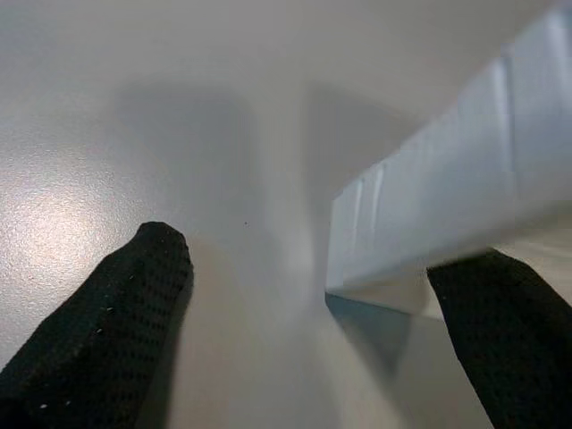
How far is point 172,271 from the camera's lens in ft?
0.267

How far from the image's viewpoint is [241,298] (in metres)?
0.099

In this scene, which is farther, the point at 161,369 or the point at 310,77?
the point at 310,77

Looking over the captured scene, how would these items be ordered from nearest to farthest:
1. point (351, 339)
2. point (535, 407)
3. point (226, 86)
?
1. point (535, 407)
2. point (351, 339)
3. point (226, 86)

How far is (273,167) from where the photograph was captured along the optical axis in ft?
0.391

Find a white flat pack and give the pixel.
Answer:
(447, 214)

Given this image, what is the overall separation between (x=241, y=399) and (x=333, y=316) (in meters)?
0.034

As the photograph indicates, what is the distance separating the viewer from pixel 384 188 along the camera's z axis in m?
0.083

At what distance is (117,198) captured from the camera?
99 millimetres

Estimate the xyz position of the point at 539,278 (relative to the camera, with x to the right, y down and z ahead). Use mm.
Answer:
(48, 13, 68)

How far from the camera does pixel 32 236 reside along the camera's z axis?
89 millimetres

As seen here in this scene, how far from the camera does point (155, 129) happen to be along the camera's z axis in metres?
0.111

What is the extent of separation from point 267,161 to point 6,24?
0.089 m

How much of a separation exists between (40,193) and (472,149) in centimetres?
10.2

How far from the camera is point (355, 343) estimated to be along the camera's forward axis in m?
0.103

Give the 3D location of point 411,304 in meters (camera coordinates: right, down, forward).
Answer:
(0.039, 0.029, 0.109)

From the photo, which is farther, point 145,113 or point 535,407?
point 145,113

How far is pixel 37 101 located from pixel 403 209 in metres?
0.105
